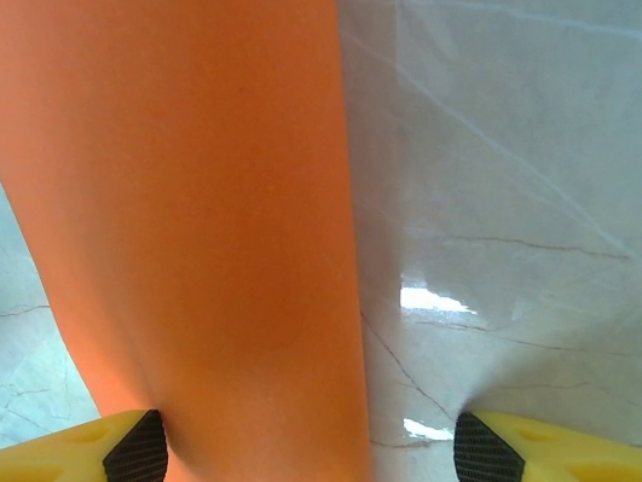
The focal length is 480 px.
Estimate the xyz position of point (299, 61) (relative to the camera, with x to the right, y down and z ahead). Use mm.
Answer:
(-3, -24, 65)

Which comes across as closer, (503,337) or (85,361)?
(503,337)

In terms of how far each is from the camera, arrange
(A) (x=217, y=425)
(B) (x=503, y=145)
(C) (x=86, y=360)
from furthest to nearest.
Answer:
(C) (x=86, y=360), (A) (x=217, y=425), (B) (x=503, y=145)

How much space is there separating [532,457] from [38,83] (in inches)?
3.78

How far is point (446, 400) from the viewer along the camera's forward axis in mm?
90

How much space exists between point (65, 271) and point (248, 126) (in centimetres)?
5.9

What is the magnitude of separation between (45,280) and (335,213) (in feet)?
0.258

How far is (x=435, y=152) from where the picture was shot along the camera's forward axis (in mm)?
69

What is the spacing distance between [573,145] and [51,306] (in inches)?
4.66

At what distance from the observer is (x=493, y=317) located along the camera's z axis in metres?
0.078

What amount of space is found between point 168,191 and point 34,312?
2.97 inches

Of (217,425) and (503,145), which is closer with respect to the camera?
(503,145)

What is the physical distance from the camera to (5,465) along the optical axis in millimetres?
66

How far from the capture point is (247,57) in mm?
63

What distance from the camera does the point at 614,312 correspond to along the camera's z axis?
71 millimetres

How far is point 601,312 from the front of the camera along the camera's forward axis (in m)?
0.072

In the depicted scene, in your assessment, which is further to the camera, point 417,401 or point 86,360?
point 86,360

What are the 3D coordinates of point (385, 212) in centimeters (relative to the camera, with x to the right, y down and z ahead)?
(1.0, -0.5, 7.6)

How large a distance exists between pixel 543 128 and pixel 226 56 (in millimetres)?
43

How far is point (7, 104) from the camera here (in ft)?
0.276

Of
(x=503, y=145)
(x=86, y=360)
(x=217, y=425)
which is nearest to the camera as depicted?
(x=503, y=145)

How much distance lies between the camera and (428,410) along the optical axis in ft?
0.302

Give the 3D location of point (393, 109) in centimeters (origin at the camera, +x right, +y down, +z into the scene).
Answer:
(1.0, -1.9, 6.8)
